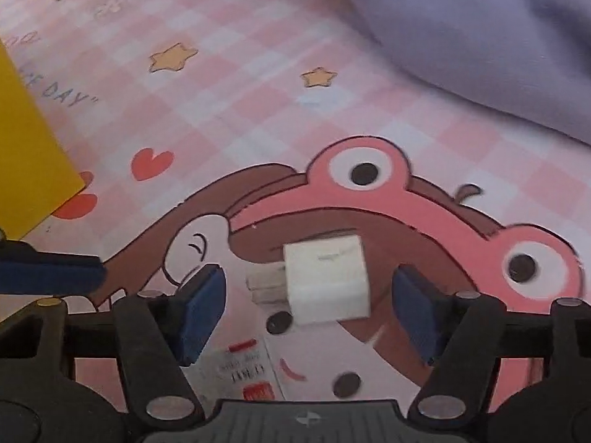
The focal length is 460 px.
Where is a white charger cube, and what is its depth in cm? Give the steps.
Location: (327, 278)
Opposite edges: (321, 239), (332, 322)
Size in pixels = √((332 − 321)² + (322 − 239)²) = 84 px
Actual size ≈ 3.1 cm
Distance = focal length × actual size ÷ size in pixels = 460 × 3.1 ÷ 84 = 17.0 cm
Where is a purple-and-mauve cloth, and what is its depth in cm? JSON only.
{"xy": [494, 31], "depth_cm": 21.1}
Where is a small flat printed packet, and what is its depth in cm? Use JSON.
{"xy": [237, 377], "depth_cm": 14.7}
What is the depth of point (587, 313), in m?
0.078
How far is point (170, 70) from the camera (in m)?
0.300
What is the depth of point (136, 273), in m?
0.197
